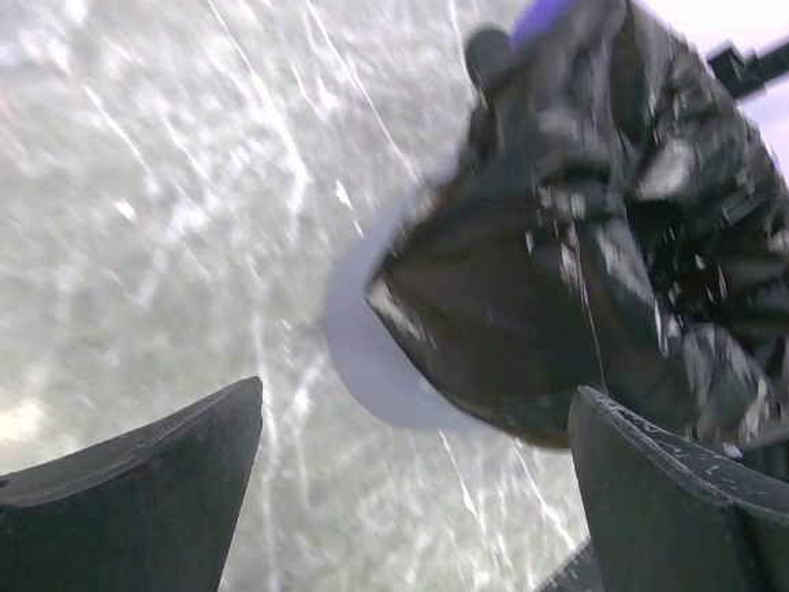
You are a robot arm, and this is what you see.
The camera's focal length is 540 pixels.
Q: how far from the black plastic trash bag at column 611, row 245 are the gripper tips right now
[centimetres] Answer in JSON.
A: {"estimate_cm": 11.0}
